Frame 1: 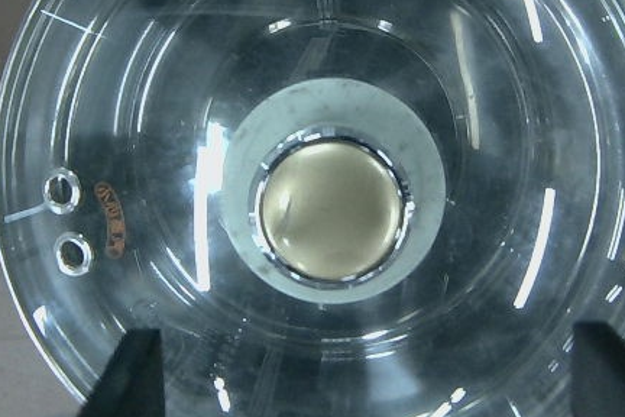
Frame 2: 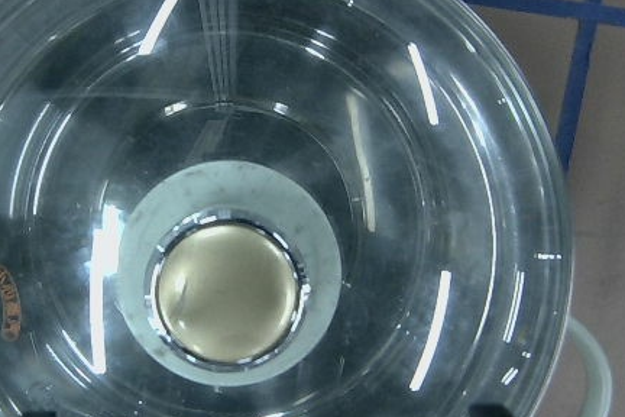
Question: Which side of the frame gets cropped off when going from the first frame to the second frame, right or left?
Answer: left

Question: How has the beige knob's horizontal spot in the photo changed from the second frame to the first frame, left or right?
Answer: right

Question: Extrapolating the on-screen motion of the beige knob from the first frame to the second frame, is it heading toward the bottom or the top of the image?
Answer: the bottom

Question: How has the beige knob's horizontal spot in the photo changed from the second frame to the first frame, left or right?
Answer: right

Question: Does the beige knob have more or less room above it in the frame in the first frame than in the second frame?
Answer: less

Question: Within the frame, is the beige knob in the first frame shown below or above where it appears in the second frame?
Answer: above

